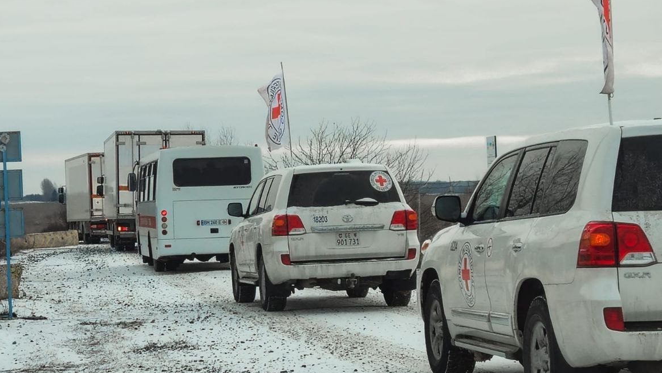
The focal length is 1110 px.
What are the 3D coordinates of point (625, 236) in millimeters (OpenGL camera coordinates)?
(1653, -282, -6264)

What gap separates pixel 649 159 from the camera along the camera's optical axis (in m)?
6.52

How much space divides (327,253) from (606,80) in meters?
5.38

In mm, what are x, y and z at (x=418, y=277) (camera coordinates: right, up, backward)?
(759, -784, -9621)

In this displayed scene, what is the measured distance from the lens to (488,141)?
20.2m

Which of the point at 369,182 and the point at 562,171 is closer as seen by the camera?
the point at 562,171

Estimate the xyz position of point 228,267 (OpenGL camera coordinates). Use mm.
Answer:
(-2697, -2128, -29176)

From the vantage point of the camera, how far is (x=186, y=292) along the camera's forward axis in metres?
20.3

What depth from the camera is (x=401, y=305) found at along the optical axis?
16.0 m

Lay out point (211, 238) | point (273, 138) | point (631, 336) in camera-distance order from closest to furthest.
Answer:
point (631, 336) → point (211, 238) → point (273, 138)

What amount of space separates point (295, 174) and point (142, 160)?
15.0 meters

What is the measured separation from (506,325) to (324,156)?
36.4 meters

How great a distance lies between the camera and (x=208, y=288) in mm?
21336

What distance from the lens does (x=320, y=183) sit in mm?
15203

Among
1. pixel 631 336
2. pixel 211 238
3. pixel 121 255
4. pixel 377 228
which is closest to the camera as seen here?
pixel 631 336

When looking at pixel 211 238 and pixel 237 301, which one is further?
pixel 211 238

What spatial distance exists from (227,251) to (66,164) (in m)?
28.7

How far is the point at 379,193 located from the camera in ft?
50.4

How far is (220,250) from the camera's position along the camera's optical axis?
2621cm

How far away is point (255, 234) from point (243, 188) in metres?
10.2

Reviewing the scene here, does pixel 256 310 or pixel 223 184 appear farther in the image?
pixel 223 184

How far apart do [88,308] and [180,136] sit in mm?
17122

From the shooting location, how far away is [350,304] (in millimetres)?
16649
